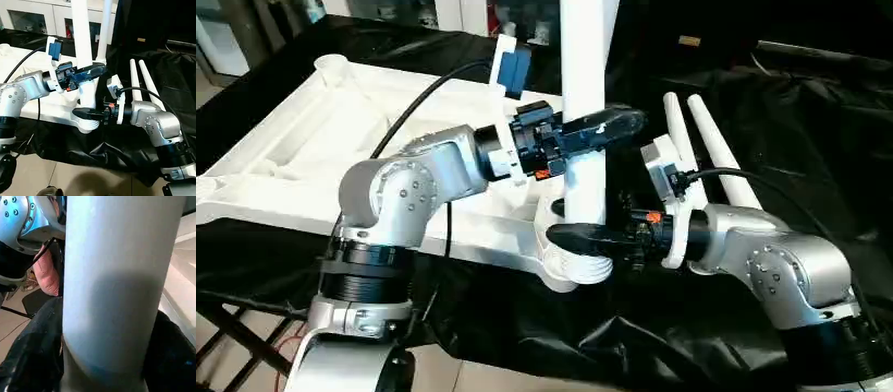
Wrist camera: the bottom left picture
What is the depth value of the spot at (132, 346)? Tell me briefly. The spot at (132, 346) lies at roughly 6.9 cm from the camera.
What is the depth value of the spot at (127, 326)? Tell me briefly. The spot at (127, 326) lies at roughly 6.5 cm from the camera.
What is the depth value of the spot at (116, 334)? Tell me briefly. The spot at (116, 334) lies at roughly 6.5 cm from the camera.
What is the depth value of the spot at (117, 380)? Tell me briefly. The spot at (117, 380) lies at roughly 7.4 cm from the camera.
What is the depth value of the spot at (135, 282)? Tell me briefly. The spot at (135, 282) lies at roughly 5.9 cm from the camera.
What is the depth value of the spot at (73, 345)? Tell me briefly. The spot at (73, 345) lies at roughly 7.0 cm from the camera.
